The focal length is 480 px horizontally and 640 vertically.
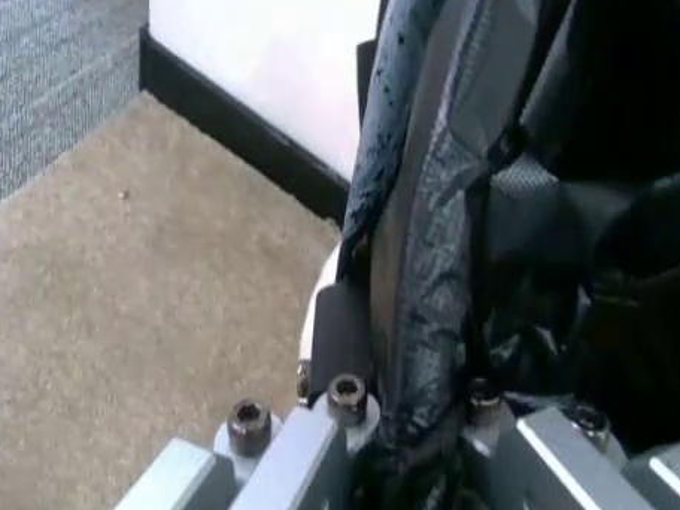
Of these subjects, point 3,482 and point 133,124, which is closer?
point 3,482

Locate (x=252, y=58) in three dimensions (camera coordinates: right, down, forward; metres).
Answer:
(-0.092, -0.154, 0.513)

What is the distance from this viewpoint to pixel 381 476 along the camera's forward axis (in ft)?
0.305

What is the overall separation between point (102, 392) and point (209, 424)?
3.47 inches

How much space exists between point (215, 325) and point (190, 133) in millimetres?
207

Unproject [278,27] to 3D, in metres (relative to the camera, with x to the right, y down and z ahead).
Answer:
(-0.061, -0.169, 0.483)

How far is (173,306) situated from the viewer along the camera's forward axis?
1.473ft

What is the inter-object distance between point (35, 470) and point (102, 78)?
374 mm

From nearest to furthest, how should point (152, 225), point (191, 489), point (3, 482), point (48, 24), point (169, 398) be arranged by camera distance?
point (191, 489) → point (3, 482) → point (169, 398) → point (152, 225) → point (48, 24)

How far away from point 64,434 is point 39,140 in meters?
0.264

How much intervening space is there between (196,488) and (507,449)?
5.3cm

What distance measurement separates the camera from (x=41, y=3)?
623 millimetres

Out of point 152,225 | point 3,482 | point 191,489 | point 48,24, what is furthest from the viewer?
point 48,24

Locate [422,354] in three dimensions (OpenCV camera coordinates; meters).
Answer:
(0.016, 0.015, 0.094)

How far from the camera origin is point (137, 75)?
1.995 ft

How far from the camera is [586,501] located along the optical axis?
0.068 meters

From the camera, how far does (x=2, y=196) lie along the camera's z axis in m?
0.459

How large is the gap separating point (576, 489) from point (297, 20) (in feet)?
1.486

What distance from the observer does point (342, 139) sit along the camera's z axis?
0.509 meters

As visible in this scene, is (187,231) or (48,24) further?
(48,24)

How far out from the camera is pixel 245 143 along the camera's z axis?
55.9 centimetres

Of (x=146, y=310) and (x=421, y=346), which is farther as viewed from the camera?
(x=146, y=310)

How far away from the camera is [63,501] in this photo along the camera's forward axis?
0.341 m
